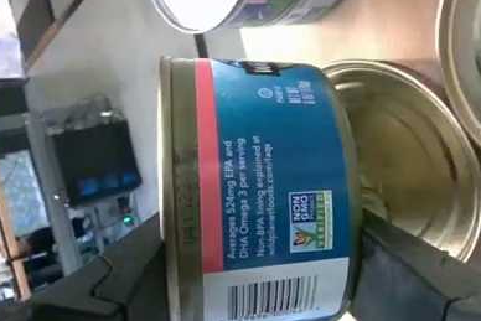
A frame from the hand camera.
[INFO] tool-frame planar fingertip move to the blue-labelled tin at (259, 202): 0.3 centimeters left and 1.9 centimeters up
